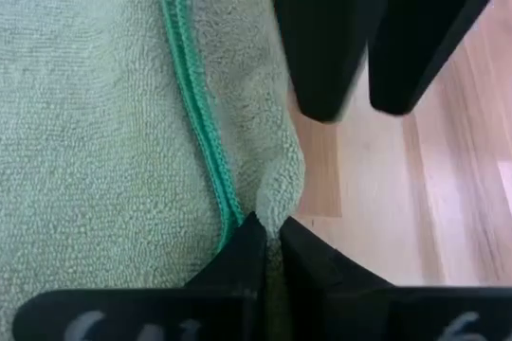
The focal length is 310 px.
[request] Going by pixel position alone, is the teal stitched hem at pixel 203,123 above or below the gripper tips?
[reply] The teal stitched hem at pixel 203,123 appears above the gripper tips in the photo.
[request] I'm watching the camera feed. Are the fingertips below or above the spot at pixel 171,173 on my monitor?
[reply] In the photo, the fingertips are below the spot at pixel 171,173.
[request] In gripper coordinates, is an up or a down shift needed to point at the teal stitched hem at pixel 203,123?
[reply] For pointing at the teal stitched hem at pixel 203,123, the required vertical shift in the gripper's own frame is up.
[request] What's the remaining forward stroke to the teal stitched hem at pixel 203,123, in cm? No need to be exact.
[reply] The remaining forward travel before the fingers are even with the teal stitched hem at pixel 203,123 is 1 cm.
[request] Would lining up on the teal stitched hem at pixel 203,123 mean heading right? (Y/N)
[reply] N
